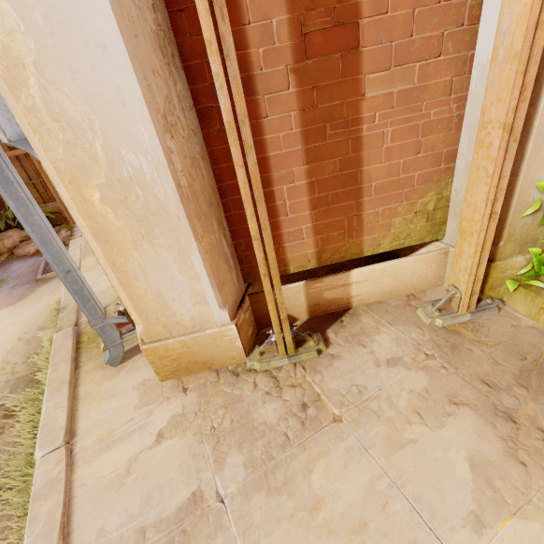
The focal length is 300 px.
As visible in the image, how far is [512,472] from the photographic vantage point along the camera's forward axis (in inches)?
60.5

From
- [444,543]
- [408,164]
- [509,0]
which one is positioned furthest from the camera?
[408,164]

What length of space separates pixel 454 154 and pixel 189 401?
2.70 meters

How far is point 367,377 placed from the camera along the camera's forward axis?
84.0 inches

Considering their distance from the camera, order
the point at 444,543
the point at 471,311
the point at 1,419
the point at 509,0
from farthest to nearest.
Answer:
1. the point at 1,419
2. the point at 471,311
3. the point at 509,0
4. the point at 444,543

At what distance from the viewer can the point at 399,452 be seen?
1701 millimetres

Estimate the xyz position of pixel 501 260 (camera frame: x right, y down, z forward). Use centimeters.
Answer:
(177, -9, 231)

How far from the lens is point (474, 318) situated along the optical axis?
94.5 inches

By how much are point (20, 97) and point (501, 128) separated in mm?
2442

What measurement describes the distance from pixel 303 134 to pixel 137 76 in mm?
1026

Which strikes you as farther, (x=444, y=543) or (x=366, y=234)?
(x=366, y=234)

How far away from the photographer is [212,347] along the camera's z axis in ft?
7.56

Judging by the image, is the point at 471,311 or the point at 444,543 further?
the point at 471,311

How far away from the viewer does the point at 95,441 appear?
2.09 meters

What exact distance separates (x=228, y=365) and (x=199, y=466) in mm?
754

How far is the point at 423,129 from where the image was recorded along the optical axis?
6.89 ft

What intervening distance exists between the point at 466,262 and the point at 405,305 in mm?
645

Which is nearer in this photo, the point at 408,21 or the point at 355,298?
the point at 408,21

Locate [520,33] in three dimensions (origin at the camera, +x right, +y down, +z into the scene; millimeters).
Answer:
(1195, -1150, 1451)

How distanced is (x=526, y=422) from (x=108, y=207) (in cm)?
268

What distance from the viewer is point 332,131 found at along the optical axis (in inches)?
79.3

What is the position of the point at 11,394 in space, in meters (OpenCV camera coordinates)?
(-2.23, 1.05, 2.55)

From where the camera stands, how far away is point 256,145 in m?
1.99
